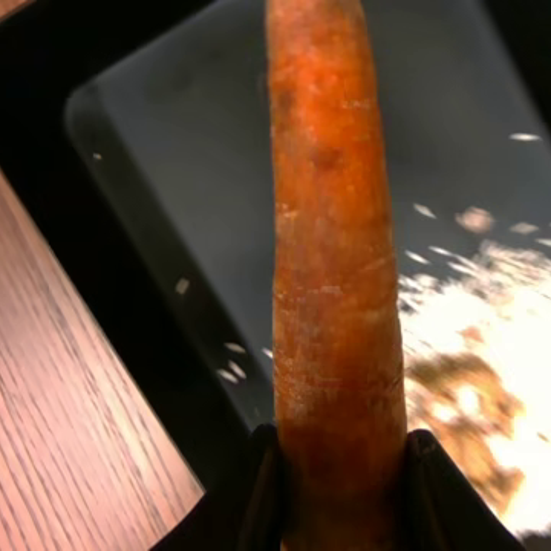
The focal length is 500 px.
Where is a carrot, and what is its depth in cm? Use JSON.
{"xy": [340, 418], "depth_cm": 8.3}
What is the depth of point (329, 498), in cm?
8.1
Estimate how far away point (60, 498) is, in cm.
21.6
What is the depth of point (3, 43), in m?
0.163
